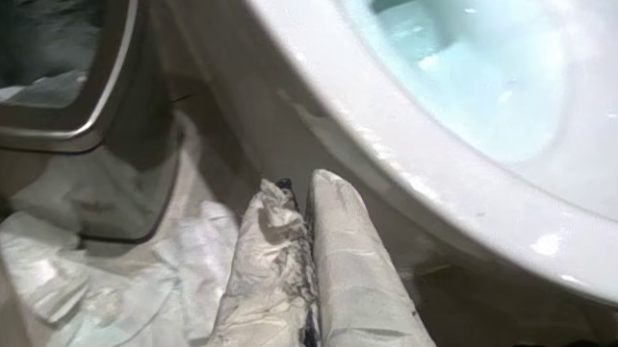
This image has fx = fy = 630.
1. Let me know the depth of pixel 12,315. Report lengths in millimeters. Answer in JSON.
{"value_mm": 658}
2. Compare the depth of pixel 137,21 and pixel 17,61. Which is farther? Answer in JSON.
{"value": "pixel 17,61"}
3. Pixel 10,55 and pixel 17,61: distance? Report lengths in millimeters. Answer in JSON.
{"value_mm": 11}
